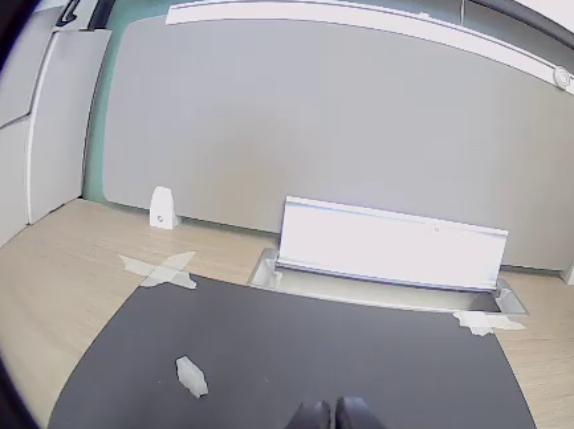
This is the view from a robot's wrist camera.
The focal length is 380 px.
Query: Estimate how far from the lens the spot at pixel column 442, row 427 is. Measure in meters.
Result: The spot at pixel column 442, row 427 sits about 0.217 m away.
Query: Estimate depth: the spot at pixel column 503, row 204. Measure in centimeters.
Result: That's 45.4 cm.
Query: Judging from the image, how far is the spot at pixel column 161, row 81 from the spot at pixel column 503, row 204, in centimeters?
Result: Around 52.3 cm.
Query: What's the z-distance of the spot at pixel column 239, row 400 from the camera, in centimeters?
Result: Maybe 24.2 cm.
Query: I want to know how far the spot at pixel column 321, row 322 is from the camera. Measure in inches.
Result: 14.1 in.
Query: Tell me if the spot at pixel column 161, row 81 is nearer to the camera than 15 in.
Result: Nope
